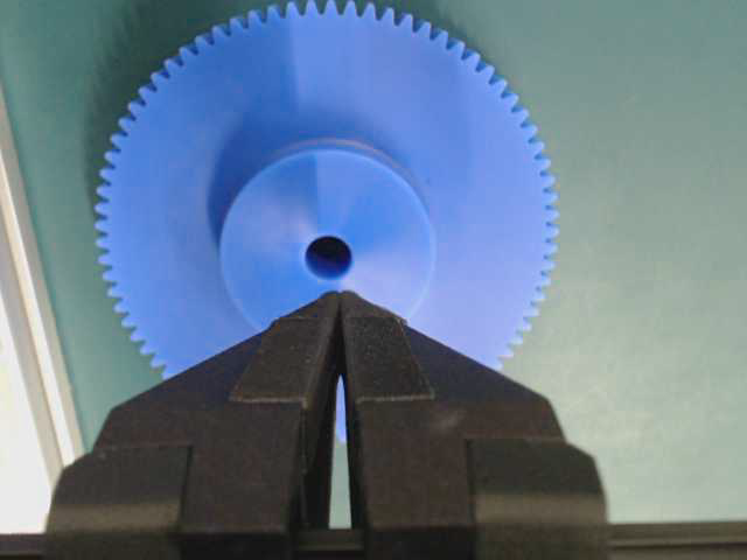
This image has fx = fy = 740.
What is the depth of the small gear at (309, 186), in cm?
20.1
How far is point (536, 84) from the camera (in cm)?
20.7
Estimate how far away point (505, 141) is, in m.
0.198
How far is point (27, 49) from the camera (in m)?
0.200
